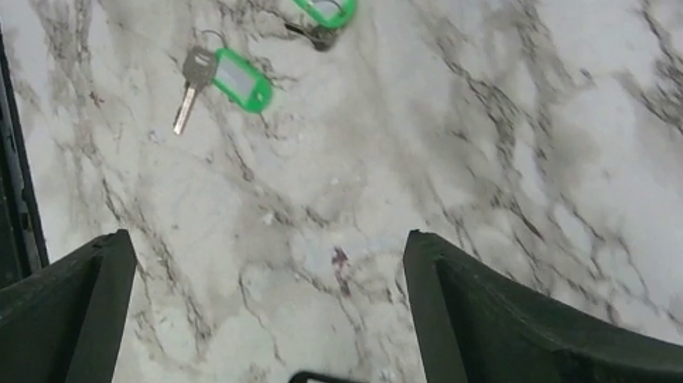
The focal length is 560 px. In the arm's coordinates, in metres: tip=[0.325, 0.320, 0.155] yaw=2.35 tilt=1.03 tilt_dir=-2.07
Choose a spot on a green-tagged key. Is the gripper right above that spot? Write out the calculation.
Green-tagged key: at (238, 78)
Spot straight below the gripper: (400, 235)
Offset right in the image: about -0.092 m
Offset up in the image: about 0.091 m
Image right, in the arm's axes = (cos(yaw), sin(yaw)) = (cos(2.35), sin(2.35)) = (-0.703, 0.711)
Image up, in the arm's axes = (-sin(yaw), cos(yaw)) = (-0.711, -0.703)
Move = offset right * image right + offset up * image up = -0.092 * (-0.703, 0.711) + 0.091 * (-0.711, -0.703) = (0.000, -0.129) m
Goal = tip + move = (0.325, 0.320) + (0.000, -0.129) = (0.325, 0.191) m
Distance to move = sqrt(0.000^2 + (-0.129)^2) = 0.129 m
Lined up (within 0.02 m)? 0.129 >= 0.02, so no
